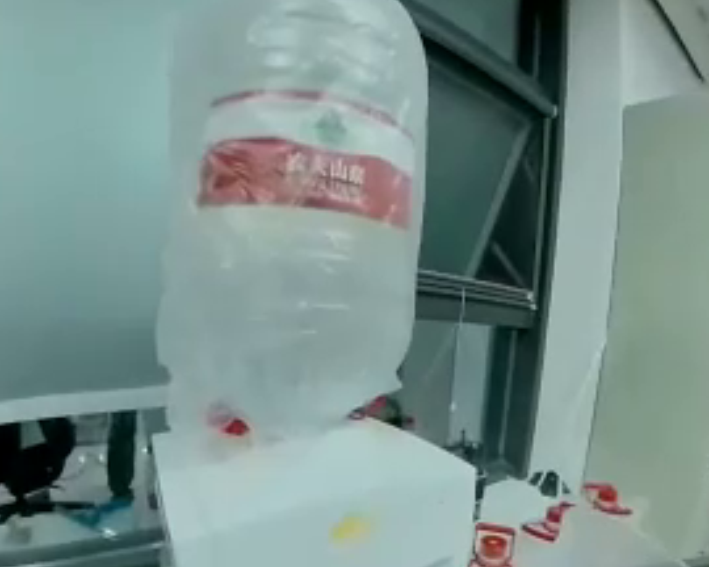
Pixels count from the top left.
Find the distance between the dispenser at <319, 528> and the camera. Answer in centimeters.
27.7
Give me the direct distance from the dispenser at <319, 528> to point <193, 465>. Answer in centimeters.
13.6
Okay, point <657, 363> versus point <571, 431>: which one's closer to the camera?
point <657, 363>
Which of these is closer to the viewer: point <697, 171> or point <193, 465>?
point <193, 465>
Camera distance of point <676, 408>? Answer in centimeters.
91.3
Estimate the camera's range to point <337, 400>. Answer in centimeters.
38.6
